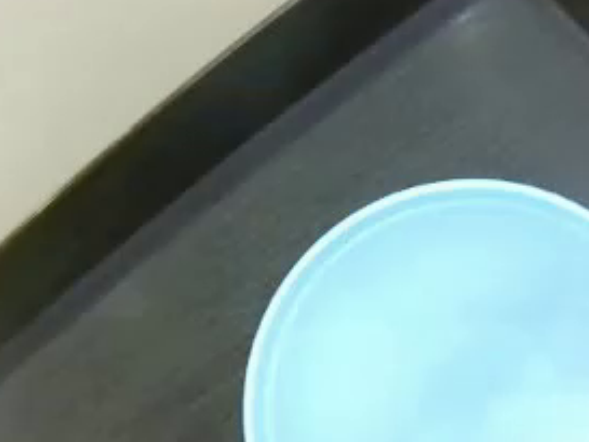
What is the depth value of the bowl at column 471, row 399? -> 0.188m.
Guess how far point column 367, row 78 is from the lens. -> 0.257m.
From where the camera stands, is point column 439, row 434 or point column 162, row 70 closer? -> Point column 439, row 434.
